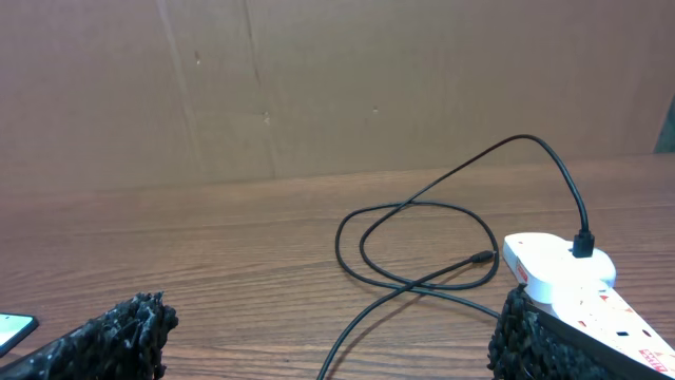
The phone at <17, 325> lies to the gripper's left.
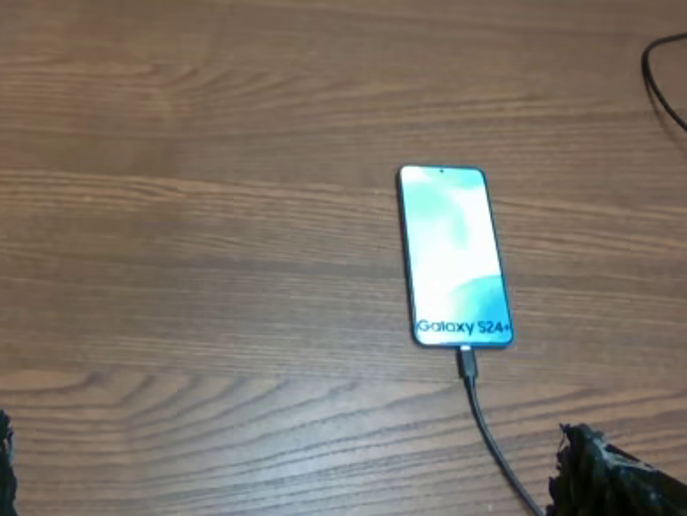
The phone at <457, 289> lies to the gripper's right.
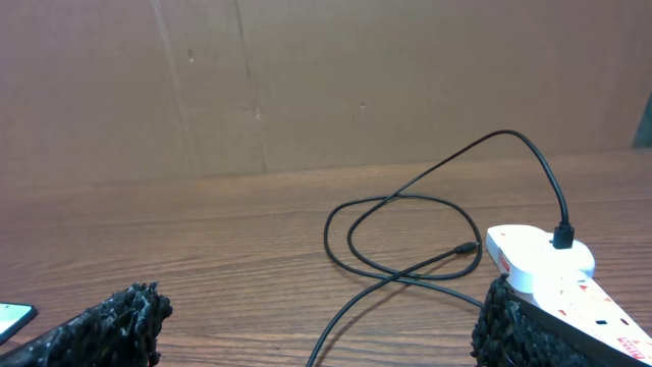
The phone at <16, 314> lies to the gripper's left.
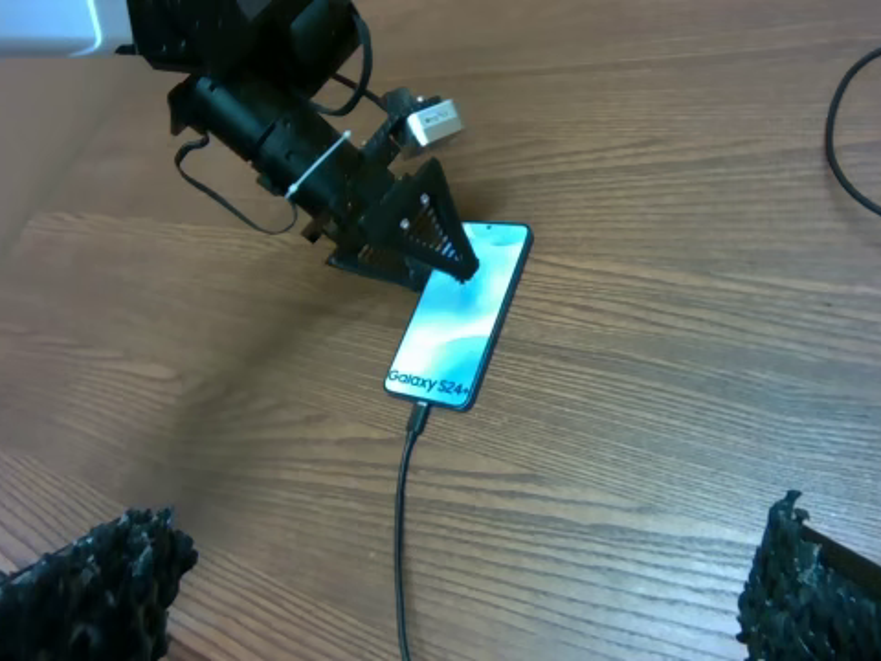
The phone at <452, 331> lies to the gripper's left.
